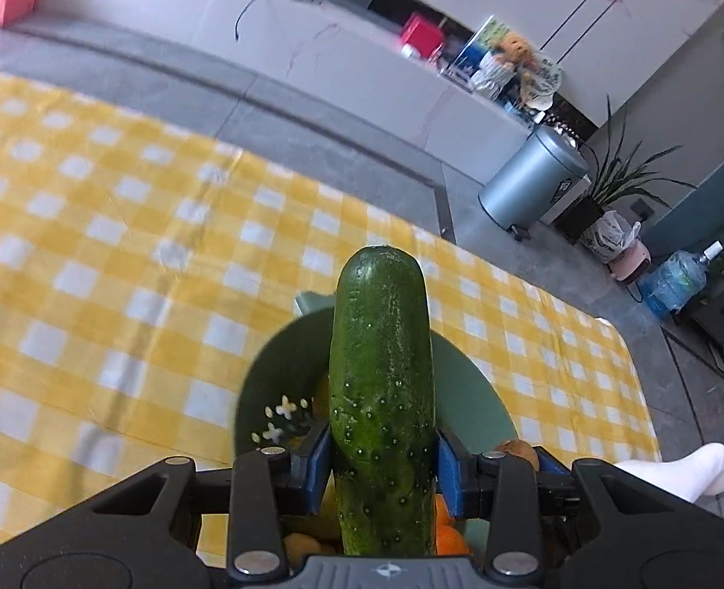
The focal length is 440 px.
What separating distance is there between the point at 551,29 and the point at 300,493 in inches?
76.23

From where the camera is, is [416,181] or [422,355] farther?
[416,181]

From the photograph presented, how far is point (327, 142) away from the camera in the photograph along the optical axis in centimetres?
136.4

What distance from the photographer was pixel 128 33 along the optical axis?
123.4 cm

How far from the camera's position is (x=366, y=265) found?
0.443 ft

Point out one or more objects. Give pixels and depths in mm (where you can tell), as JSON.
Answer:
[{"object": "kiwi", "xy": [519, 454]}, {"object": "green bowl", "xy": [263, 385], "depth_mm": 228}, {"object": "long green cucumber", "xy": [383, 385], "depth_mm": 126}, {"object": "white sock", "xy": [687, 470], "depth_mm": 358}]

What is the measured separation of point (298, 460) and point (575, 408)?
46.9cm

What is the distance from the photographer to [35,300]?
0.244 meters

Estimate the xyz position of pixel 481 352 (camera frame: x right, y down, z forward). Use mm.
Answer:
(124, 60, 444)

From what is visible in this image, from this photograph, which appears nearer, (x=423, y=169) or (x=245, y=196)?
(x=245, y=196)

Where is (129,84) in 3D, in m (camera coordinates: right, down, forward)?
(-0.697, -0.637, 1.076)

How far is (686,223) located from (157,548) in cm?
280.4

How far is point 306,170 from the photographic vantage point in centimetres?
121.1

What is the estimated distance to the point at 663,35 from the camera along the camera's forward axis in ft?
4.442

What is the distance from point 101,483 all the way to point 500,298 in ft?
1.527

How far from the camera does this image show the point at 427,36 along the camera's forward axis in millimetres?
1464

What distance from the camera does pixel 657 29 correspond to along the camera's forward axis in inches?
52.79

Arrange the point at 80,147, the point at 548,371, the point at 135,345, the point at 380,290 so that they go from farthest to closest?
the point at 548,371
the point at 80,147
the point at 135,345
the point at 380,290
